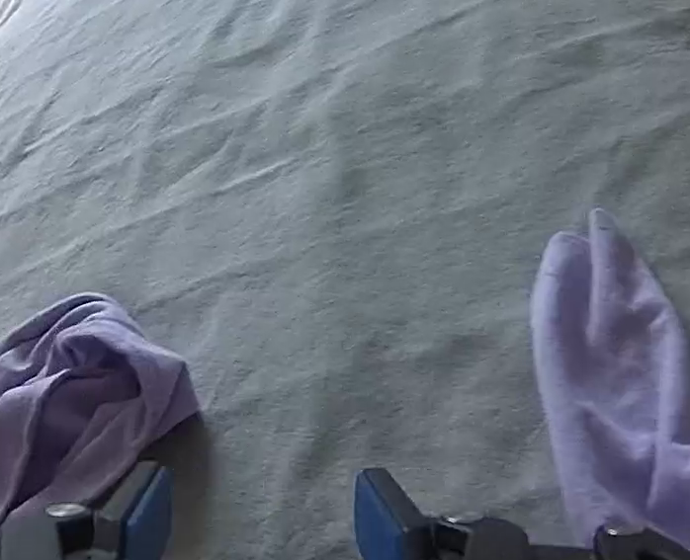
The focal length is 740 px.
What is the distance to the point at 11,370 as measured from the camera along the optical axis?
27.5 centimetres

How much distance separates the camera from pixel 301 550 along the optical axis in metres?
0.19

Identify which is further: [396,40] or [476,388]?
[396,40]

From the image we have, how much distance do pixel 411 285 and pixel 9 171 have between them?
0.30 metres

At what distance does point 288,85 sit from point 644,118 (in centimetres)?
17.9

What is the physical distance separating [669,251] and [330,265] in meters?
0.12

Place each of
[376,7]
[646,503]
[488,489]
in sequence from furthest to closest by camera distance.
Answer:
[376,7] > [488,489] > [646,503]

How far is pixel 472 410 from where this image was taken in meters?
0.21

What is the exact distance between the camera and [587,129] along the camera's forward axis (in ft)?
0.87

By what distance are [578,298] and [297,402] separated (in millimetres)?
93

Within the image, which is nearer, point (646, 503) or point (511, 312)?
point (646, 503)

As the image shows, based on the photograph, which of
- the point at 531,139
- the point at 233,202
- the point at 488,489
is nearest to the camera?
the point at 488,489

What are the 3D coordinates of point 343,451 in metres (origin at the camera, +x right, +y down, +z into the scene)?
(0.000, 0.051, 0.214)

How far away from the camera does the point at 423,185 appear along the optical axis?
28.0 cm

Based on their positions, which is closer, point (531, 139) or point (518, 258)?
point (518, 258)

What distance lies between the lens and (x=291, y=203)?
0.30 m

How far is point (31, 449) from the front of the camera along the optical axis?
8.75 inches

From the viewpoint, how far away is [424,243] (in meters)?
0.26

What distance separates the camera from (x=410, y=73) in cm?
32.6

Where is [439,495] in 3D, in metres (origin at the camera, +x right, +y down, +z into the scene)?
(0.027, 0.059, 0.195)

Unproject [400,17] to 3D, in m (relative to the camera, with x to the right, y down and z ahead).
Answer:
(0.031, -0.136, 0.365)

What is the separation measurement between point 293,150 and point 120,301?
3.92 inches

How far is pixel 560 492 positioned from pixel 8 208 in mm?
338
